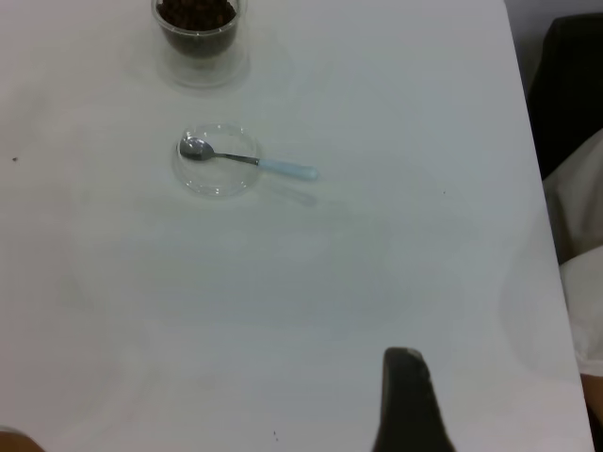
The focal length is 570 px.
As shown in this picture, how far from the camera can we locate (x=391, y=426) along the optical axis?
0.303 feet

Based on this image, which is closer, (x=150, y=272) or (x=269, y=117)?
(x=150, y=272)

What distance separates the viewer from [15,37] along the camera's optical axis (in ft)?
2.03

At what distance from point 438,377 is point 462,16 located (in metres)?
0.45

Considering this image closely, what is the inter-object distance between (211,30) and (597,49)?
21.06 inches

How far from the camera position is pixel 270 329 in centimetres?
48.0

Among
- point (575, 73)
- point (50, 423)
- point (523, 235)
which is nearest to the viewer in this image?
point (50, 423)

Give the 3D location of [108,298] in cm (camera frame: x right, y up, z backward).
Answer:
(-15.6, -5.7, -48.1)

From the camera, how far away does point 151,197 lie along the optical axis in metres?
0.54

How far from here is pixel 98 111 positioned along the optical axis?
57.9 centimetres

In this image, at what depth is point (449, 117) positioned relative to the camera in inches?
24.27

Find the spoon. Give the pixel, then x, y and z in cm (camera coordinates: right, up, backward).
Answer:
(250, 162), at (-4.5, 6.8, -56.4)

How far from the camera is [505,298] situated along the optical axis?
1.686 ft

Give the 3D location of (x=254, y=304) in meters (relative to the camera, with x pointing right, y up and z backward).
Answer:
(-0.035, -0.063, -0.490)

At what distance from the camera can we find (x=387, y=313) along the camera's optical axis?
1.631 ft

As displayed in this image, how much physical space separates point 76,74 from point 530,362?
1.699 ft

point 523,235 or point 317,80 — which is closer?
point 523,235

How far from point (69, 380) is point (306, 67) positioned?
39.9 centimetres

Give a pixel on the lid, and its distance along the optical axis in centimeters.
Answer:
[217, 179], 55.1 centimeters
